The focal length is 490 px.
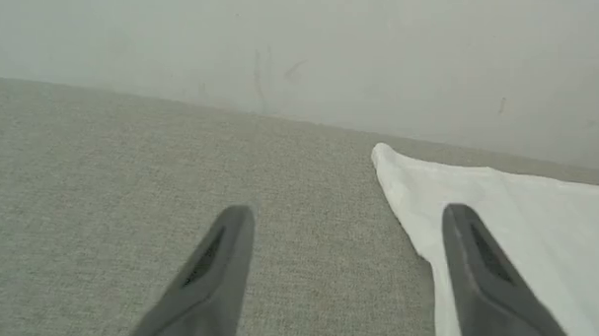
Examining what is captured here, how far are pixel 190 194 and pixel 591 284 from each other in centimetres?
21.1

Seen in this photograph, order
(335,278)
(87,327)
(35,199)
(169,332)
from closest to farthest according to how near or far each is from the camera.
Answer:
(169,332), (87,327), (335,278), (35,199)

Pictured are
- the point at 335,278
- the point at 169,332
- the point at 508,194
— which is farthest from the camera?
the point at 508,194

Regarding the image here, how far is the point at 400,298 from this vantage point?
0.699ft

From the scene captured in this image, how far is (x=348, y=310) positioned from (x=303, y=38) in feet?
1.11

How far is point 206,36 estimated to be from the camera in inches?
19.61

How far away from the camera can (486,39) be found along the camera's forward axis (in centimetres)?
46.5

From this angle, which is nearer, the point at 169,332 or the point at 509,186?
the point at 169,332

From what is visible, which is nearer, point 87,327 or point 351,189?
point 87,327

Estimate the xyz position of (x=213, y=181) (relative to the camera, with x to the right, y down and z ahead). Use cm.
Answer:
(-4.8, 0.8, 28.3)

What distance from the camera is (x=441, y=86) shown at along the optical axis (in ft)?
1.63

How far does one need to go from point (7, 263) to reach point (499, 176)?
28.1 centimetres

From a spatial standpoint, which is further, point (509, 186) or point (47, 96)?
point (47, 96)

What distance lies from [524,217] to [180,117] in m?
0.24

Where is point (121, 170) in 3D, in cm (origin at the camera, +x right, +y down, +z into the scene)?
(-9.7, 0.1, 28.5)

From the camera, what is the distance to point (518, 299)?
2.90 inches

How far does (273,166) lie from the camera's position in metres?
0.31

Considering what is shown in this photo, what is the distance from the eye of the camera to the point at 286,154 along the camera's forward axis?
32.4 centimetres

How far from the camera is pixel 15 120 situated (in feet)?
1.09

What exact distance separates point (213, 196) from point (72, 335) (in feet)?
0.33

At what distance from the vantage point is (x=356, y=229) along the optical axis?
0.25 meters

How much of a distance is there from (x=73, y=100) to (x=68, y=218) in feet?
0.52

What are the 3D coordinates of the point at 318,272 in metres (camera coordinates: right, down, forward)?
(0.009, 0.047, 0.223)
